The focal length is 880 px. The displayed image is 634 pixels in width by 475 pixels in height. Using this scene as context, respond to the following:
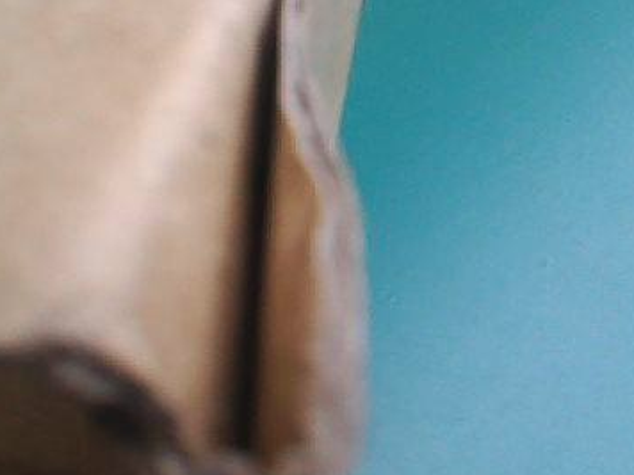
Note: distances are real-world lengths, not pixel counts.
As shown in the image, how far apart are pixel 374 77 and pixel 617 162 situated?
0.076 metres

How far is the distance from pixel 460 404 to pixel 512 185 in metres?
0.070

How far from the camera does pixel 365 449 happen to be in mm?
230

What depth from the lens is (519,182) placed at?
0.886 ft

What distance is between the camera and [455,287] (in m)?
0.254

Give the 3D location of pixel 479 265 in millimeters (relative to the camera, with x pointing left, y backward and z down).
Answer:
(-46, -257, 8)

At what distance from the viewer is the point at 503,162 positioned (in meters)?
0.273

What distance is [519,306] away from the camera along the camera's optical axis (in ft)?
0.829

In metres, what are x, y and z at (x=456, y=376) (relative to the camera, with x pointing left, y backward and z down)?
(-0.037, -0.243, 0.037)

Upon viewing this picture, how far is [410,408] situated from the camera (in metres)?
0.238

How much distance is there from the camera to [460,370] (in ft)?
0.799

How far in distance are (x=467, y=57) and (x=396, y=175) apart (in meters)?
0.050

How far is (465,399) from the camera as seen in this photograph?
240 millimetres

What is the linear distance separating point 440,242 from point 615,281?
4.8 centimetres

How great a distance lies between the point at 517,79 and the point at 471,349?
0.302 ft

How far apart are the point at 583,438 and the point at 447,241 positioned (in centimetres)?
6.4

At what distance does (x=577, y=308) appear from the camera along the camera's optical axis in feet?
0.831

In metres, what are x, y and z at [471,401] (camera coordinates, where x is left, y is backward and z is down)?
(-0.040, -0.240, 0.044)
